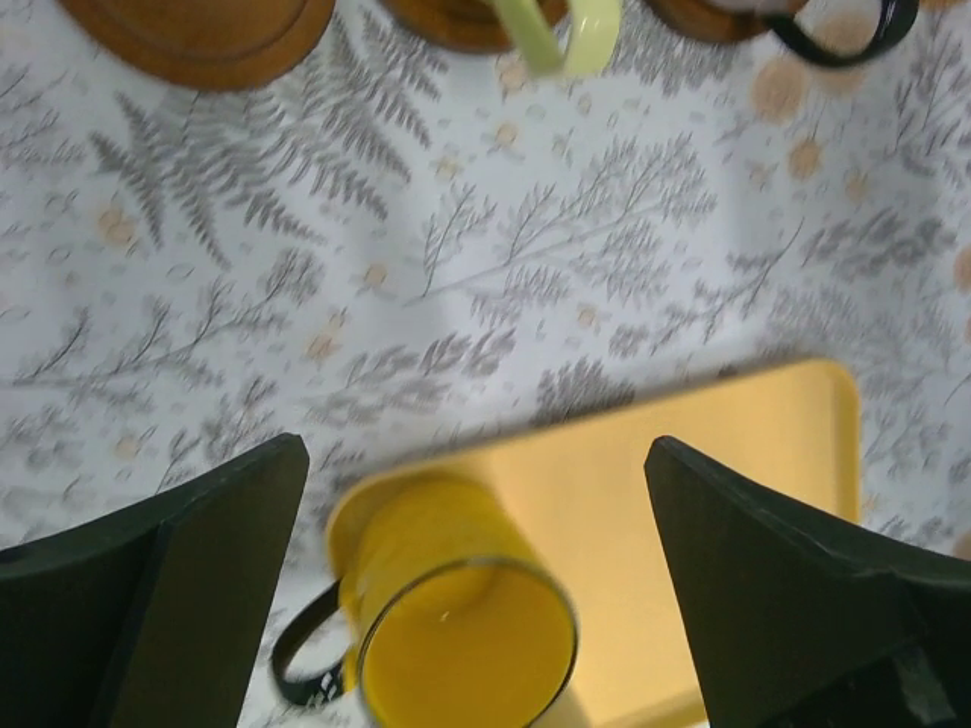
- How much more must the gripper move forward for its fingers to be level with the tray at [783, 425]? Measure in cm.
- About 11.5 cm.
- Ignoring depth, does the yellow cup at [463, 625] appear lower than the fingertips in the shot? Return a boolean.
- True.
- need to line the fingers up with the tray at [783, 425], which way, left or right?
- Right.
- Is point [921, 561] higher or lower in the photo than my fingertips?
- In the photo, point [921, 561] appears lower than the fingertips.
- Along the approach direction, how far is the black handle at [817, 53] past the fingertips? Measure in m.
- Close to 0.176 m.
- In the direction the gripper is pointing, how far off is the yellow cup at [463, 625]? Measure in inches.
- 0.5 in.
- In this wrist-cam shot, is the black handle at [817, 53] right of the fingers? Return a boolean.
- true
